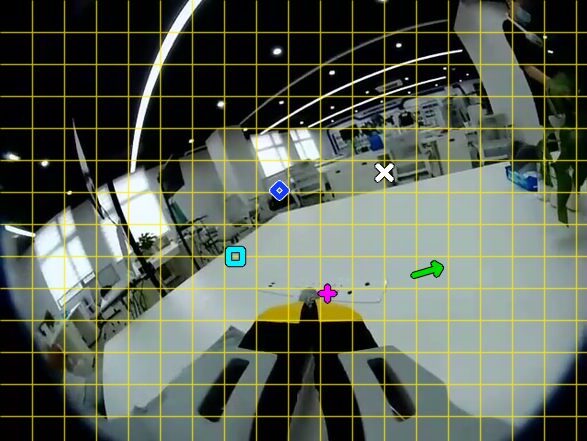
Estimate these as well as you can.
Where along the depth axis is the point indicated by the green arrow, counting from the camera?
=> 0.8 ft
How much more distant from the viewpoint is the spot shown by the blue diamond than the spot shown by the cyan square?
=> 7.6 ft
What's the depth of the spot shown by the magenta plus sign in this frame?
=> 1.1 ft
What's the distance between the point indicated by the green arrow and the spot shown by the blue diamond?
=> 9.5 ft
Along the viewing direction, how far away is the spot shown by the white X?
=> 7.8 ft
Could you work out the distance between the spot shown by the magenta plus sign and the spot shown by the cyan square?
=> 1.7 ft
